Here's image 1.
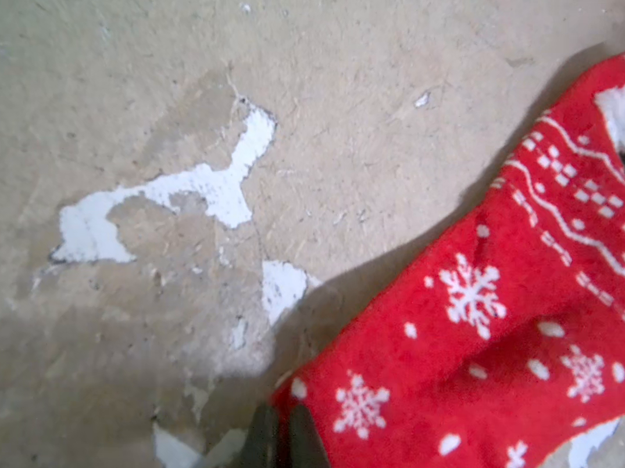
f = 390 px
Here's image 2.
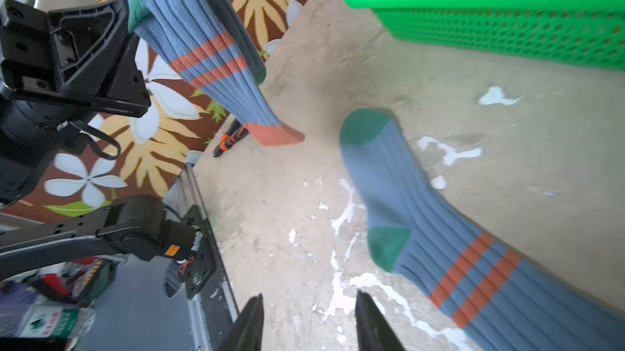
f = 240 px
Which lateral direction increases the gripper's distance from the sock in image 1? Left.
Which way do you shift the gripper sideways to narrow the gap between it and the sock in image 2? Left.
